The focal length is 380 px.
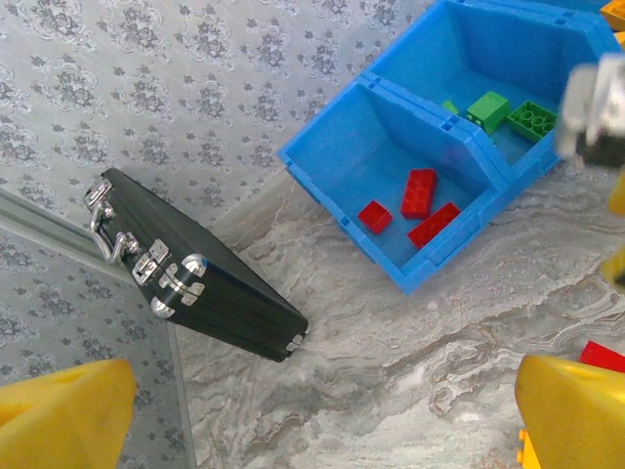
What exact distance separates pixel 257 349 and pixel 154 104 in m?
0.371

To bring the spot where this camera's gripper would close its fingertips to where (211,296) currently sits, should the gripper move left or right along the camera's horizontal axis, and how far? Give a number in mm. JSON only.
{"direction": "left", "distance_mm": 98}

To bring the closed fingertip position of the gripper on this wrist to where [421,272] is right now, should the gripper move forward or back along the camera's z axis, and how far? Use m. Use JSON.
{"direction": "forward", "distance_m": 0.307}

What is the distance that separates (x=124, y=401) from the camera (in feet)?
0.295

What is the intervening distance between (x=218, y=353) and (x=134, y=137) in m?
0.339

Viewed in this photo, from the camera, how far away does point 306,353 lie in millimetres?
478

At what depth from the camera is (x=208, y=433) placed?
0.495 meters

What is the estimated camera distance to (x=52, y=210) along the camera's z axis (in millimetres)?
587

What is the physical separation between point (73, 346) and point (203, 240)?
9.40 inches

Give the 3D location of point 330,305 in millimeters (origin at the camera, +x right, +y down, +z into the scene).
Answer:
(17, 90, 494)

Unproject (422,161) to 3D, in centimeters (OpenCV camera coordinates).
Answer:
(14.1, -9.9, 51.6)

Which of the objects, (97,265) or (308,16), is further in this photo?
(97,265)

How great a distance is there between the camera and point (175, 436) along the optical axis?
55.6cm

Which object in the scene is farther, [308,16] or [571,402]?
[308,16]

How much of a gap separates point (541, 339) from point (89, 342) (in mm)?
566

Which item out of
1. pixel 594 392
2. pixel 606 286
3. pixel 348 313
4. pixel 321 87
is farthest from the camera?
pixel 321 87

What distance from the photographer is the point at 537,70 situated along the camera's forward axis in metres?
0.446

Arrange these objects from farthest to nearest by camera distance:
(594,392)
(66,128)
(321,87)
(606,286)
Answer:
(321,87) > (66,128) > (606,286) > (594,392)

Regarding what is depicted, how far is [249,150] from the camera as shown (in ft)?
2.117

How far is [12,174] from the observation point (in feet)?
1.742

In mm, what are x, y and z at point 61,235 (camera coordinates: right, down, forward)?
(-399, 1, 591)

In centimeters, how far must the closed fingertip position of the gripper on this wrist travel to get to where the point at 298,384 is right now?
40.0

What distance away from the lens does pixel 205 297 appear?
0.347m

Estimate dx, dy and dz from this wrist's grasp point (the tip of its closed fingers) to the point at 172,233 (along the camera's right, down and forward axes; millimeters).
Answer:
(-143, -37, 280)

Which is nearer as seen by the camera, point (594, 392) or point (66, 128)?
point (594, 392)

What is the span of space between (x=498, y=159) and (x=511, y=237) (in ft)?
0.308

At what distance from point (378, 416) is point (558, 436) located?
1.167ft
